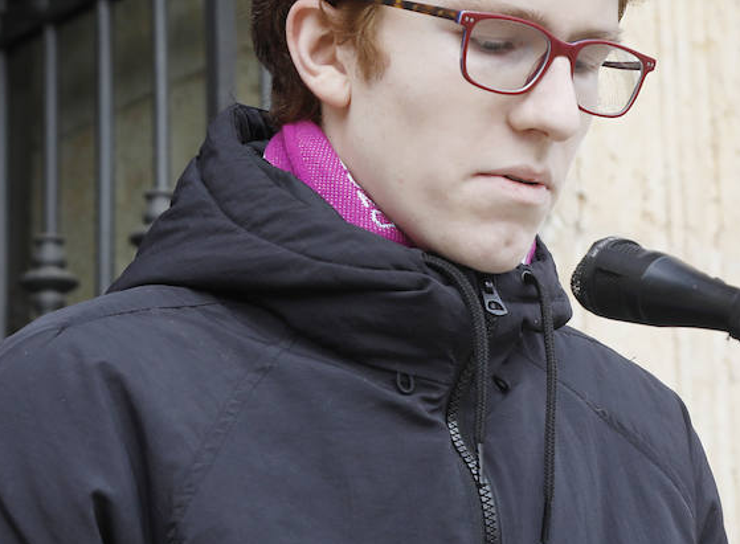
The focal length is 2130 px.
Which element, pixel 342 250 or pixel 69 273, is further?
pixel 69 273

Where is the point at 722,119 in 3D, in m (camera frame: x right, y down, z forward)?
(0.60, -0.26, 3.64)

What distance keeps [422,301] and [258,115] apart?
311 mm

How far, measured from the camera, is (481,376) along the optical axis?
62.2 inches

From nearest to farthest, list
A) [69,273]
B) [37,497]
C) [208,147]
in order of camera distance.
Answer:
[37,497] → [208,147] → [69,273]

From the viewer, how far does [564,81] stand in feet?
5.25

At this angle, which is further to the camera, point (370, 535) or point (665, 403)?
point (665, 403)

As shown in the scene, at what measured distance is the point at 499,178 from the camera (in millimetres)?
1596

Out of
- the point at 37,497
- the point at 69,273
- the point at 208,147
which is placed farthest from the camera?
the point at 69,273

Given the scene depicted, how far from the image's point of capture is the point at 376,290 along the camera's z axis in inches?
60.9

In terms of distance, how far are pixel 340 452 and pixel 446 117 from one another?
269mm

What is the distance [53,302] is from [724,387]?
1.19 metres

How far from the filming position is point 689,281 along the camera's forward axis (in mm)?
1631

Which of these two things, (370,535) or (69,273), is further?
(69,273)

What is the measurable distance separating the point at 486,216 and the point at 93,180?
2.54 metres

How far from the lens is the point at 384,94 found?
64.2 inches

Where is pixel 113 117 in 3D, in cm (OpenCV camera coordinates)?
(-44, -27, 376)

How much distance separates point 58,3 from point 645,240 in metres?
1.16

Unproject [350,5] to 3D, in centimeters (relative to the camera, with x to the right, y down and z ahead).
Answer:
(-1, -21, 167)

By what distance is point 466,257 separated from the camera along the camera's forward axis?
5.23 feet

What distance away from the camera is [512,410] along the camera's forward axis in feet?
5.36

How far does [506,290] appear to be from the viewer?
1654 mm

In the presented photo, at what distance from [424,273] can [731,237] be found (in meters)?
2.13
